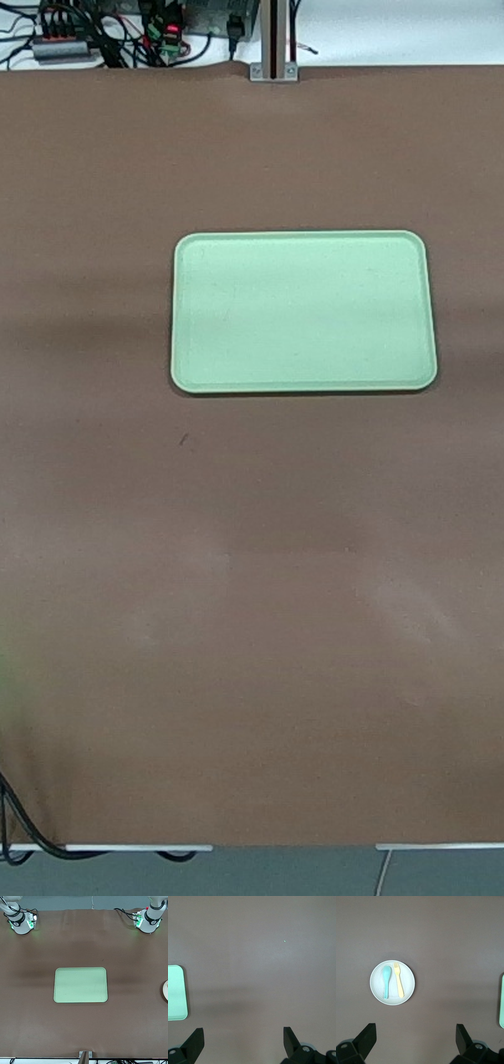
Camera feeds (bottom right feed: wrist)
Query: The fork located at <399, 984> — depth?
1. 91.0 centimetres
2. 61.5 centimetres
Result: 2
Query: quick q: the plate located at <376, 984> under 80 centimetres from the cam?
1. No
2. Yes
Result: 2
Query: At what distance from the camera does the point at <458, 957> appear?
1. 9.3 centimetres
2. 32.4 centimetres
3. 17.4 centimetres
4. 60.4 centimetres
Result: 4
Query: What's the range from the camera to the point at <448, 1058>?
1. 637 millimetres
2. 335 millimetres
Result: 1
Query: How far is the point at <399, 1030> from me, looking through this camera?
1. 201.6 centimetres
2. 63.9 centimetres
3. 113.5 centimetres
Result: 2
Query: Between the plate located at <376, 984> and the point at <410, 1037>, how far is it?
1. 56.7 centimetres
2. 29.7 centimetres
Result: 2
